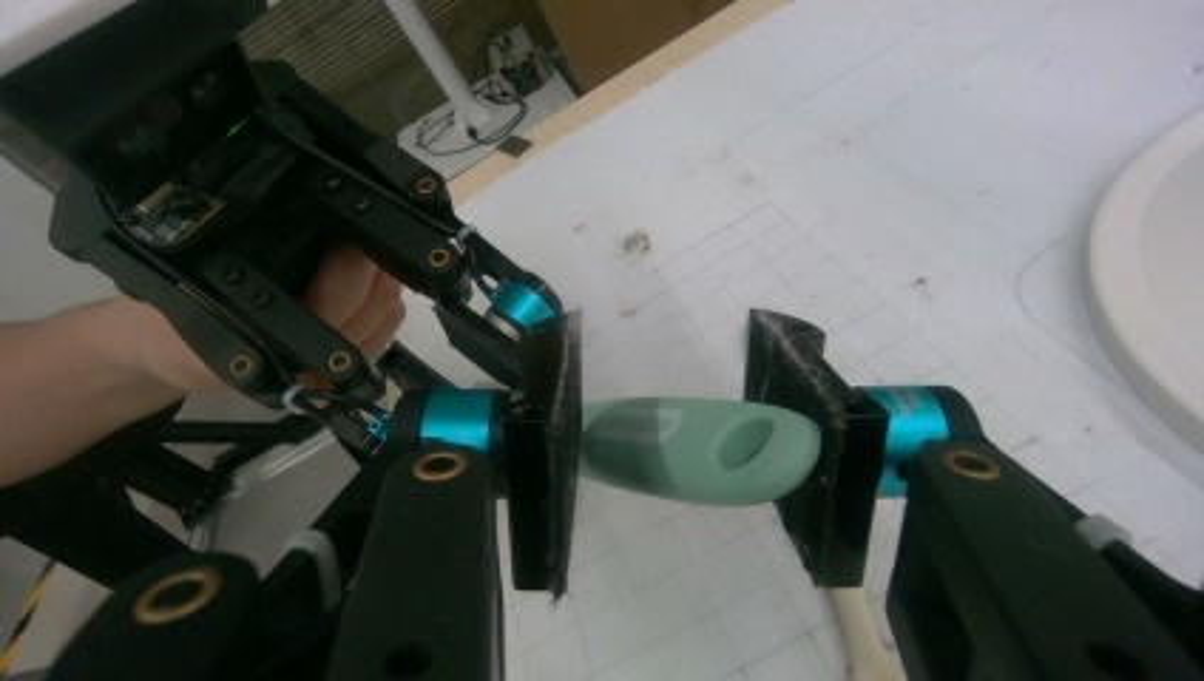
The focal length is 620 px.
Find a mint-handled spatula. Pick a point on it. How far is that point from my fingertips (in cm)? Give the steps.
Where the fingertips would meet: at (651, 375), depth ≈ 11.2 cm
Mint-handled spatula: at (717, 452), depth ≈ 8.2 cm
Ahead = object depth − fingertip depth = 8.2 − 11.2 = -3.0 cm
Right of the fingertips ≈ 0.6 cm
Down from the fingertips ≈ 0.9 cm
Distance = √(ahead² + right² + down²) = √((-3.0)² + 0.6² + 0.9²) = 3.2 cm
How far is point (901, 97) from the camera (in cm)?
33.8
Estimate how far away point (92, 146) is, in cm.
12.2
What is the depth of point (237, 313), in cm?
14.7
